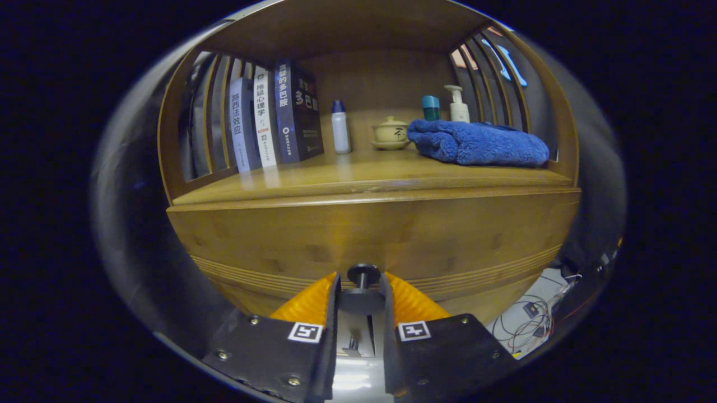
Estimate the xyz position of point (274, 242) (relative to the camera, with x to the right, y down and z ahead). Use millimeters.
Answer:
(-75, 32, 142)

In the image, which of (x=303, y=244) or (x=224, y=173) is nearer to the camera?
(x=303, y=244)

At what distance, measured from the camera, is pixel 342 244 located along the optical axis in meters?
0.14

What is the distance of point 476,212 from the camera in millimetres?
119

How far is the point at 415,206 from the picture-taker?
121 millimetres

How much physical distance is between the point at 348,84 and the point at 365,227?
46.2cm

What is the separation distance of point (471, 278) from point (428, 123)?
23.2 centimetres

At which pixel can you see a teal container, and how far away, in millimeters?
[431,107], 316 millimeters

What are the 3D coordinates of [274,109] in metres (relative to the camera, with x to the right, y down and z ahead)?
(-0.175, -0.228, 0.283)

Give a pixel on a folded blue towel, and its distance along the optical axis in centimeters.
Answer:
[476, 143], 14.6 centimeters

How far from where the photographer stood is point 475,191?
0.12 metres

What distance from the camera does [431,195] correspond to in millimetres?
121

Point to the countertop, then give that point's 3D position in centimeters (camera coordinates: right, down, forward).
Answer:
(348, 176), at (-1.2, -3.1, 15.1)

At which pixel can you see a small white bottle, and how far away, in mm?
[340, 127], 347 mm

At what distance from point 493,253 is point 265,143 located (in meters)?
0.41

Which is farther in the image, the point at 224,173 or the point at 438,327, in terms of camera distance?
the point at 224,173

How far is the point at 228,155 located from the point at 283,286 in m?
0.31

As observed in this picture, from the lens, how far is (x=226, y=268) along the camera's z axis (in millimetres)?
167

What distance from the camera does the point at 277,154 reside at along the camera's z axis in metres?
0.32

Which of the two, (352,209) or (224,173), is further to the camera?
(224,173)

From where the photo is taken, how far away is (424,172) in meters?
0.15

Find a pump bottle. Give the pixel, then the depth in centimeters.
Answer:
(458, 104), 30.9 centimeters

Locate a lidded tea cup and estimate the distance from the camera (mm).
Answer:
[391, 133], 333 mm
